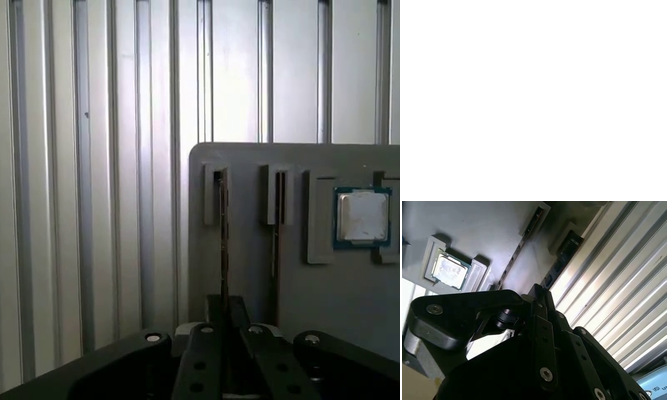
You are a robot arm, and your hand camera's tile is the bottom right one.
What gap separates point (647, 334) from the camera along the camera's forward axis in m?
0.250

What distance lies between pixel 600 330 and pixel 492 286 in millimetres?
171

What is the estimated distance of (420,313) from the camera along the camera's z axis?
6.7 cm

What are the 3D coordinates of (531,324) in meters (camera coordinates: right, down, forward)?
(-0.001, 0.013, 0.091)

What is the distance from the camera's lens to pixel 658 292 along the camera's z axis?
0.708ft

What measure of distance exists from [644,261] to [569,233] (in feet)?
0.351

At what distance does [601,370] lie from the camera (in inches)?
3.58

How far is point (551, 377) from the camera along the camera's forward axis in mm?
62

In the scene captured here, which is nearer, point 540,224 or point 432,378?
point 432,378

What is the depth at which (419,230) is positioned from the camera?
173 mm

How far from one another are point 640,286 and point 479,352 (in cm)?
26.0

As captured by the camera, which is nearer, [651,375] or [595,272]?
[595,272]

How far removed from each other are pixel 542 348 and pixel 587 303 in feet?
0.549

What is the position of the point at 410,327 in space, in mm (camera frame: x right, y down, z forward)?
(-51, 11, 67)

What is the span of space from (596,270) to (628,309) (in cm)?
8.0

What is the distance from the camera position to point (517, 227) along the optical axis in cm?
17.1

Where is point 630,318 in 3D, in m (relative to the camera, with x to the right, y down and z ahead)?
(0.140, 0.026, 0.236)

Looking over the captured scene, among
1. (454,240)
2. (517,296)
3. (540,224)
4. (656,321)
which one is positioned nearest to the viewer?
(517,296)

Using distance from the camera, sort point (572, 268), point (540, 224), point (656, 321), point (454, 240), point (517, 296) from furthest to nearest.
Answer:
1. point (656, 321)
2. point (572, 268)
3. point (454, 240)
4. point (540, 224)
5. point (517, 296)

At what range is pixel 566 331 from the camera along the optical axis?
0.321ft

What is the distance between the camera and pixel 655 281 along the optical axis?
0.681ft

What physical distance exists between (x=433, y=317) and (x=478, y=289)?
137mm
